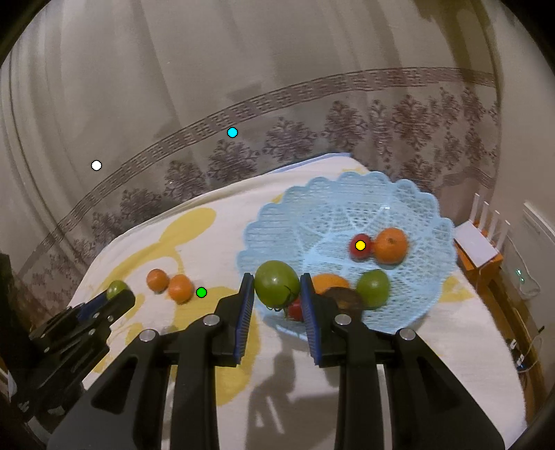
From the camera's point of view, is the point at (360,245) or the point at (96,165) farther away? It would be the point at (96,165).
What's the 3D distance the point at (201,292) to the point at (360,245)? Around 215 millimetres, point to point.
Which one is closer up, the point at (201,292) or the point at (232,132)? The point at (201,292), I think.
